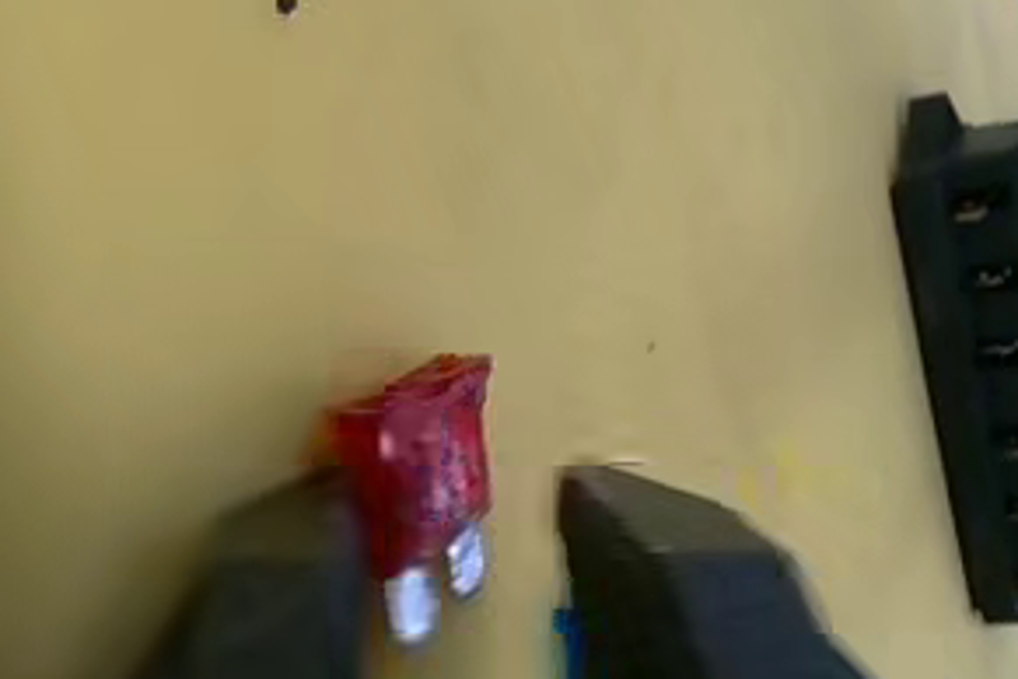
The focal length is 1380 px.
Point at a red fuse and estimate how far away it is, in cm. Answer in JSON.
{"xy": [414, 467], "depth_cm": 9.6}
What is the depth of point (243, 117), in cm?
9.9
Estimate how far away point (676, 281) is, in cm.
16.2
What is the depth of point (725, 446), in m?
0.168
